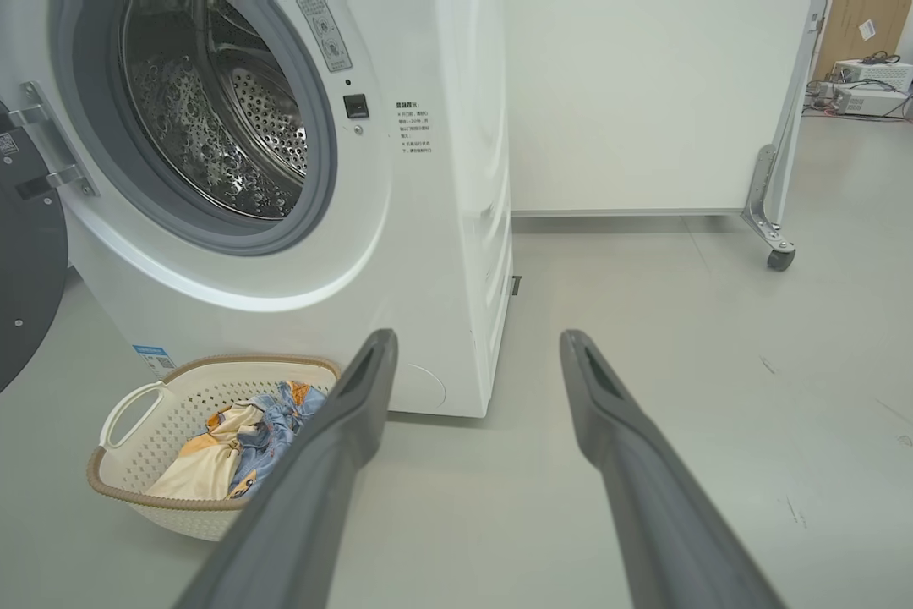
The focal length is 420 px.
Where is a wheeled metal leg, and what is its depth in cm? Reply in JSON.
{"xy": [753, 214], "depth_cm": 99.0}
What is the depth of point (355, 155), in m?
0.430
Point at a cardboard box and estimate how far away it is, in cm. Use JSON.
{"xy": [866, 22], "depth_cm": 205.3}
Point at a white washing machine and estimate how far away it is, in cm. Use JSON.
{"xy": [257, 140], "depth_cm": 72.9}
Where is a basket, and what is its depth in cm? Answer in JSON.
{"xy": [215, 381], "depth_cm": 62.6}
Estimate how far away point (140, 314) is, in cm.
61.4
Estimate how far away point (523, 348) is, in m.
0.796
